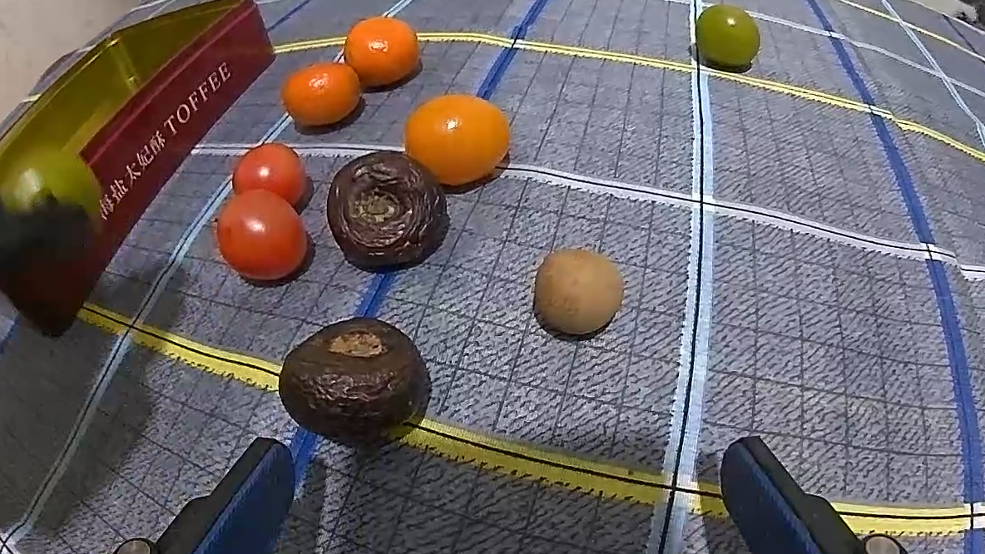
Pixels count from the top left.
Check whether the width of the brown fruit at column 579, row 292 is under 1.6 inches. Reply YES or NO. YES
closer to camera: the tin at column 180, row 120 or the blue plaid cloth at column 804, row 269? blue plaid cloth
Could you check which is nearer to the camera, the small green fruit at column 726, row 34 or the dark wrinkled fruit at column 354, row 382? dark wrinkled fruit
